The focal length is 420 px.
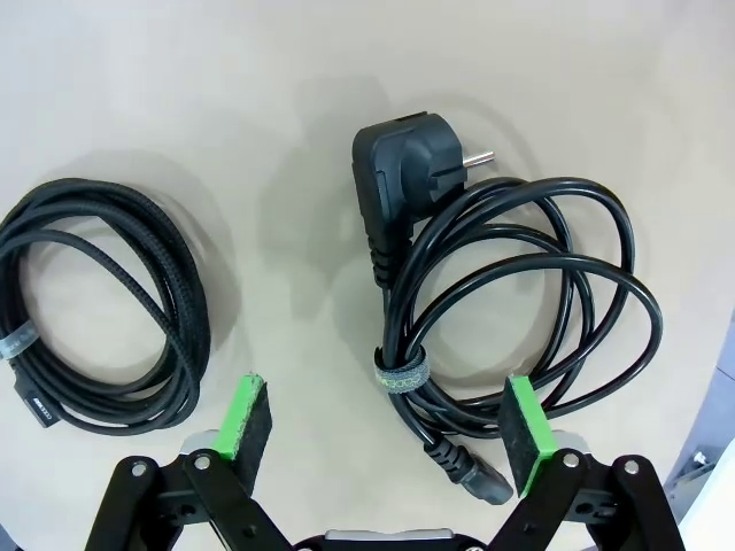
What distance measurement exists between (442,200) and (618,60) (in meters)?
0.119

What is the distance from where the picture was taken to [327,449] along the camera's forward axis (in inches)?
7.99

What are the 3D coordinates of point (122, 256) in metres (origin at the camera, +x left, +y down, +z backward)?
(0.107, -0.013, -0.158)

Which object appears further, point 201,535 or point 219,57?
point 201,535

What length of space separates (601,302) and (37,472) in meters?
0.364

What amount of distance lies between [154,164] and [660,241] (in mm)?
245

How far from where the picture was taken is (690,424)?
0.798 ft

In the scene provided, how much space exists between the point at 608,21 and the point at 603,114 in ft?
0.155

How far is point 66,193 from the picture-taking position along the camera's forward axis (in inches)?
5.23

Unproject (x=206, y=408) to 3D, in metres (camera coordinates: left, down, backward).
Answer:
(0.081, 0.060, -0.188)

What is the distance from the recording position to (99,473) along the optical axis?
19.8 centimetres

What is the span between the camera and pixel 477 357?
0.193m

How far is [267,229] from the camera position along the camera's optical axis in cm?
16.2

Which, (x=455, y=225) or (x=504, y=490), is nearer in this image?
(x=455, y=225)

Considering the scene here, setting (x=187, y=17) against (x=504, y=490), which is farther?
(x=504, y=490)

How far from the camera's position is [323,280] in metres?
0.172

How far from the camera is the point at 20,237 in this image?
0.128 m

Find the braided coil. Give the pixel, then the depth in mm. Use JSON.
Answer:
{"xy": [190, 321], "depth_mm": 150}

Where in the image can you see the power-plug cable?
[391,287]
